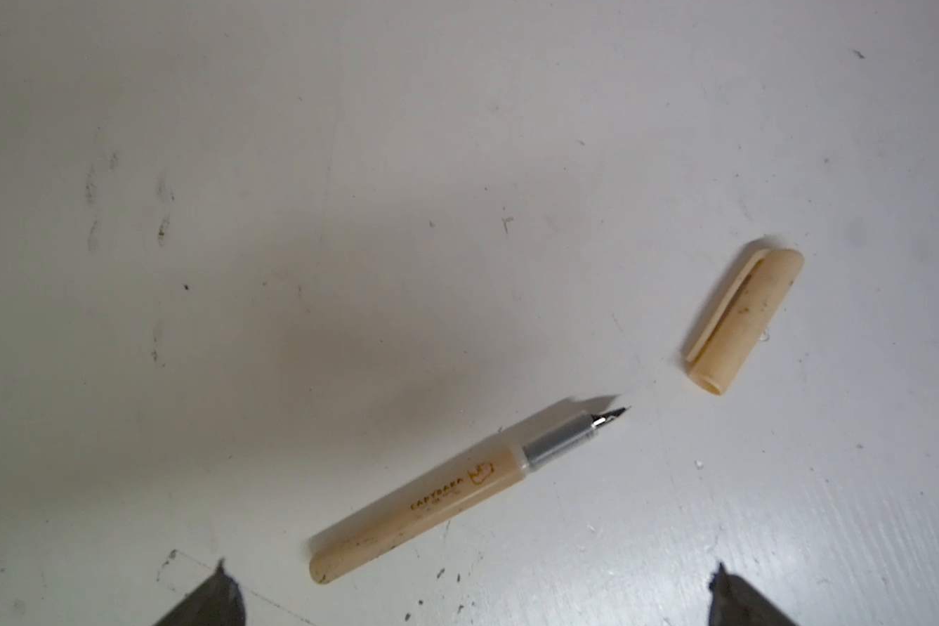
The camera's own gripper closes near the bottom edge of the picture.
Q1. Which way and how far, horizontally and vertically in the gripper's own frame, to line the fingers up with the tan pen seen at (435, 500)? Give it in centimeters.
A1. The gripper should go 1.3cm left and 3.4cm down.

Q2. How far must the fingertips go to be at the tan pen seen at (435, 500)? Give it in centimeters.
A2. Around 7.1cm to the tan pen seen at (435, 500).

